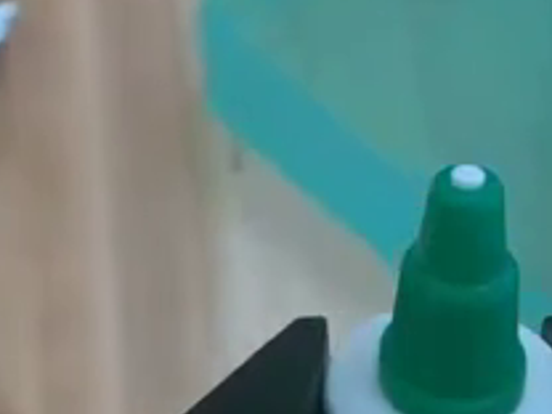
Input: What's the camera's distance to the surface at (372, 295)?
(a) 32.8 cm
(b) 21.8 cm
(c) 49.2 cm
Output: (a)
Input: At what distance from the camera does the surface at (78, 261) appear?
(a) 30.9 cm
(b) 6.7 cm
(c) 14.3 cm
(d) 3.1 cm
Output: (a)
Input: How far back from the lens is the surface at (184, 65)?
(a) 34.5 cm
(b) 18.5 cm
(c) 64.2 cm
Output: (a)
